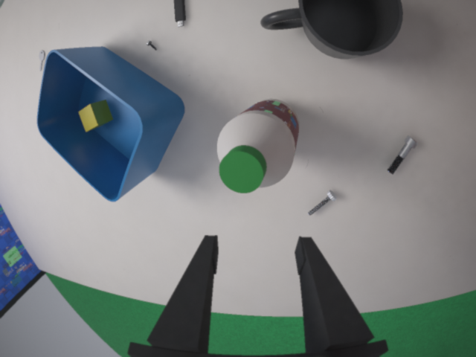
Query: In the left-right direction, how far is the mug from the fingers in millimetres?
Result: Right: 90 mm
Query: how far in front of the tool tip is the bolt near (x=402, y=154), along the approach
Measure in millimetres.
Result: 119 mm
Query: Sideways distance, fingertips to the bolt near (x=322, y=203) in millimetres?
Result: Right: 88 mm
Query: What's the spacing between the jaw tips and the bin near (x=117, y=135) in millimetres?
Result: 300 mm
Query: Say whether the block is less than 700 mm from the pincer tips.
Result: Yes
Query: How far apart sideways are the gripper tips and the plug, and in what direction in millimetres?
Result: Left: 85 mm
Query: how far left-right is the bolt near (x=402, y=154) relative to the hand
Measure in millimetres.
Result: Right: 168 mm
